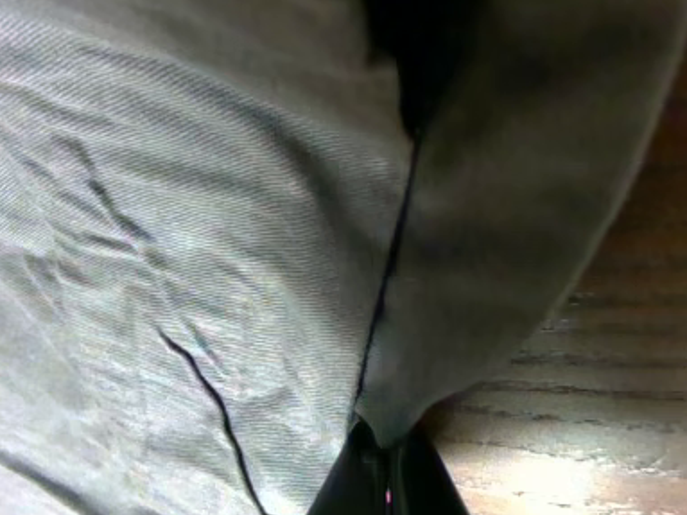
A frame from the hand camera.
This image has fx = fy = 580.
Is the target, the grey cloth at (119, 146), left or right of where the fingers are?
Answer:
left
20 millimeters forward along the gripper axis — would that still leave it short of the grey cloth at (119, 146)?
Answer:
nope
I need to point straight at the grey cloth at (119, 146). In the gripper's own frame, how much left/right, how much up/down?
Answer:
left: 38 millimeters; up: 51 millimeters
